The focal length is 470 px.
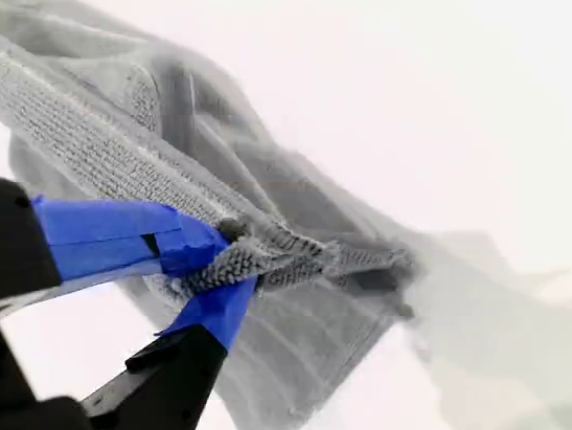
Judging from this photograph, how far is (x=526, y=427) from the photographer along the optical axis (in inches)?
7.45

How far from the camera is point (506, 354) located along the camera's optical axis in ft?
0.61

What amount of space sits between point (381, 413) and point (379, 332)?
0.04m

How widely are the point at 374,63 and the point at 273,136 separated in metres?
0.06

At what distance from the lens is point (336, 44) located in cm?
19.5

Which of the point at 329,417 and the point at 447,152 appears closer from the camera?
the point at 447,152

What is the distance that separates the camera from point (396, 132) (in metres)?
0.19

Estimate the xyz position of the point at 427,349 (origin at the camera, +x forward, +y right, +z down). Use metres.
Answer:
(0.206, 0.061, 0.059)

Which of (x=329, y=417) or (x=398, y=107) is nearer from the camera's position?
(x=398, y=107)

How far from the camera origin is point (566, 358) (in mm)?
175

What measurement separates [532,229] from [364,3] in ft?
0.35

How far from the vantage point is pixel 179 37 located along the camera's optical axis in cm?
23.7

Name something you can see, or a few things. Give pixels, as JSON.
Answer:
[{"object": "towel", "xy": [293, 351]}]

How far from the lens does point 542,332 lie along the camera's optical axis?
0.18 m

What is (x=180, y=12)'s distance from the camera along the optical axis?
0.23 meters

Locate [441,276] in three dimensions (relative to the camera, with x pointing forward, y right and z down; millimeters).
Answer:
(194, 64, 25)

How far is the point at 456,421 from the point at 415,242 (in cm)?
8.2
